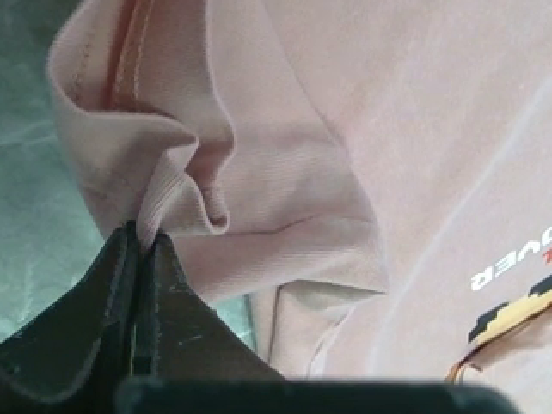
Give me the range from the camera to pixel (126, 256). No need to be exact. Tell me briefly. Roughly 122 millimetres.
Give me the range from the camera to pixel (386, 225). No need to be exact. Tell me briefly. Roughly 279 millimetres.
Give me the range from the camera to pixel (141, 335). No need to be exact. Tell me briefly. Roughly 91 millimetres.
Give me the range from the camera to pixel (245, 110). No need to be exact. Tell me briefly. Roughly 188 millimetres.
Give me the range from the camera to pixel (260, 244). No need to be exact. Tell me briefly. Roughly 200 millimetres.
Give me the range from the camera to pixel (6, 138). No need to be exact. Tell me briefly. Roughly 168 millimetres.
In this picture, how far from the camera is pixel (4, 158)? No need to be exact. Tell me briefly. It's roughly 172 millimetres from the lens.
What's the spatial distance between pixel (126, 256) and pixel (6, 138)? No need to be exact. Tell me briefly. I get 69 millimetres.
